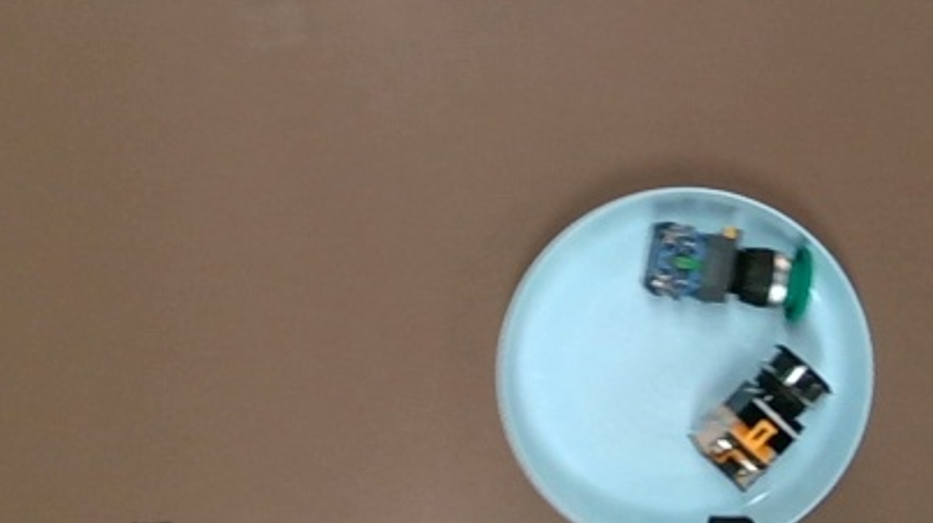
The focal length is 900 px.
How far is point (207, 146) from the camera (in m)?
0.461
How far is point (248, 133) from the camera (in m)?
0.460
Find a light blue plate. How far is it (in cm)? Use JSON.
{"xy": [612, 369], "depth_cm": 45.4}
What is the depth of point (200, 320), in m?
0.463
